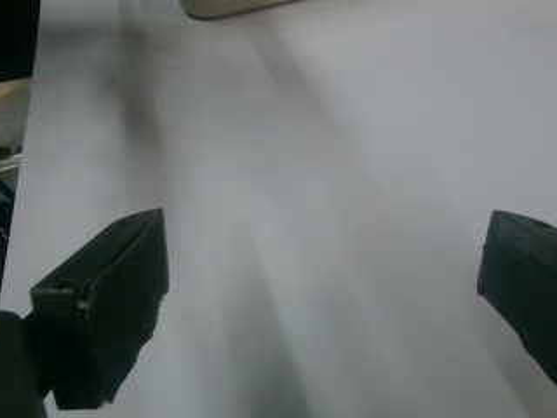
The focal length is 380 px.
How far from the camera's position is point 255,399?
129mm

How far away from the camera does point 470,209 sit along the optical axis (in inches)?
6.60

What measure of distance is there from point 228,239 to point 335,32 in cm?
18.7

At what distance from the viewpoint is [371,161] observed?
192 millimetres

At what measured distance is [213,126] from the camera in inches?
8.71

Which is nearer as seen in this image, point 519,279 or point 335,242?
point 519,279

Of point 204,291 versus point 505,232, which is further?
point 204,291

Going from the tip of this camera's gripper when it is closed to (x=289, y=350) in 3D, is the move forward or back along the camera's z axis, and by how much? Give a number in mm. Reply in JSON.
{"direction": "forward", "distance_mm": 25}

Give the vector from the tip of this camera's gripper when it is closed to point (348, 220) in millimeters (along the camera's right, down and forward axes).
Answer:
(21, -1, 59)

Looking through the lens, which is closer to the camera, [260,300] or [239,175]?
[260,300]

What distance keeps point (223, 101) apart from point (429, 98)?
0.403 feet

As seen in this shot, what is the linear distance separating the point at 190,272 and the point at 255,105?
0.114 m

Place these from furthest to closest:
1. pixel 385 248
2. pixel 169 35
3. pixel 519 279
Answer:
1. pixel 169 35
2. pixel 385 248
3. pixel 519 279

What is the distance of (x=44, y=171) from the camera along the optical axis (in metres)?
0.211

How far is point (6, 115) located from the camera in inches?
50.46

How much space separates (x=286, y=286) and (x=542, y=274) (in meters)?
0.096

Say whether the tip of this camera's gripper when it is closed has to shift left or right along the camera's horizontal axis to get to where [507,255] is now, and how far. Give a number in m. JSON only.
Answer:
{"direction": "right", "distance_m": 0.040}

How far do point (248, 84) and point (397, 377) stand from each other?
18.9 cm

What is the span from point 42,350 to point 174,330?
0.287 feet

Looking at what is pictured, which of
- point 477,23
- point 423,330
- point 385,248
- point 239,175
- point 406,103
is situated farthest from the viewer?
point 477,23

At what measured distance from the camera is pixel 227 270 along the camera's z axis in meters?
0.161

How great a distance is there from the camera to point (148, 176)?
0.200 metres

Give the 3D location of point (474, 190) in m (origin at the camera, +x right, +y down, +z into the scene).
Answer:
(0.091, -0.009, 0.174)

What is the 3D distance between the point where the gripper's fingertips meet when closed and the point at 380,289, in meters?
0.053

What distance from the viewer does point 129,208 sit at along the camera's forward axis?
0.188m

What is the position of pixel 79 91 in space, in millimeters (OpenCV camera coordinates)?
(-135, -80, 257)

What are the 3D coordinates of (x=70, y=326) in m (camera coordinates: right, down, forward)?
(-0.033, 0.019, 0.061)
